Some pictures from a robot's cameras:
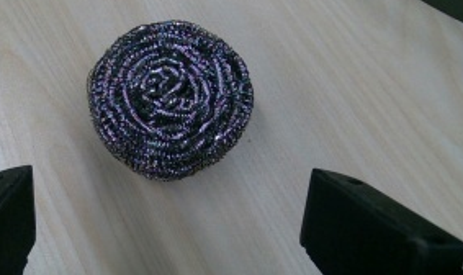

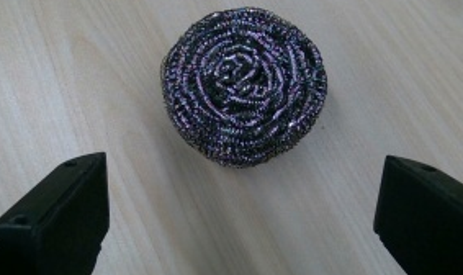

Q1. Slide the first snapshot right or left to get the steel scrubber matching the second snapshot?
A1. Right

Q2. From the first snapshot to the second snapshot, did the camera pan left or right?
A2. Left

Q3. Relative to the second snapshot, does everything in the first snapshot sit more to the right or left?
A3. Left

